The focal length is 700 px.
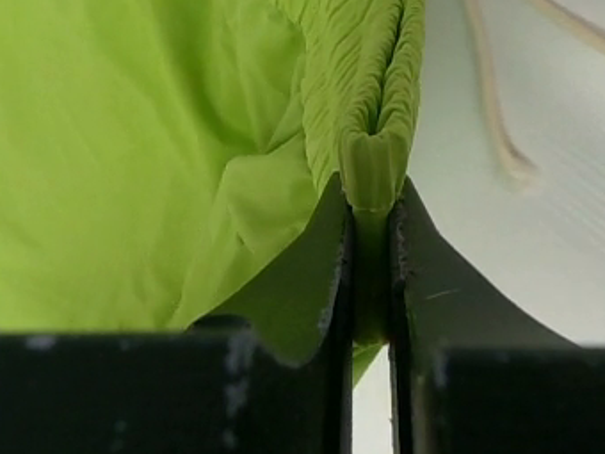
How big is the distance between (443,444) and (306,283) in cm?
6.2

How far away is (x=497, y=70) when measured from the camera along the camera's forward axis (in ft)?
0.974

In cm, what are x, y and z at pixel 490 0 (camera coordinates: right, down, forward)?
(8.1, -9.9, 28.7)

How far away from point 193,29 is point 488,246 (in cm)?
19.7

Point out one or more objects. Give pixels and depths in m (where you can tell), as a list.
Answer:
- elastic waistband [371, 95]
- cream drawstring [477, 13]: 0.291 m

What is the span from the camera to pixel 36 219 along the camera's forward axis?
1.797ft

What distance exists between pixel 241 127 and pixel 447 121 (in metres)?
0.118

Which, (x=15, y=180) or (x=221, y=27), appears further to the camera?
(x=15, y=180)

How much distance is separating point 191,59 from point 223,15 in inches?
1.46

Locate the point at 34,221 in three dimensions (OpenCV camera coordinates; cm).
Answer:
(-20.4, -0.6, 55.0)

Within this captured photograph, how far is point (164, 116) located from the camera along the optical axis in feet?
1.368

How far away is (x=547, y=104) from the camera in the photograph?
29.0 cm

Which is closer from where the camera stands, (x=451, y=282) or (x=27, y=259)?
(x=451, y=282)

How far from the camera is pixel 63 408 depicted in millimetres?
40

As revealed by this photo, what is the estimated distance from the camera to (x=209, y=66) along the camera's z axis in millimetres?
383

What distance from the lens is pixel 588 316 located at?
0.317 m

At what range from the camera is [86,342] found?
1.63 inches

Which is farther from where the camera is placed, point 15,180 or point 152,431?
point 15,180
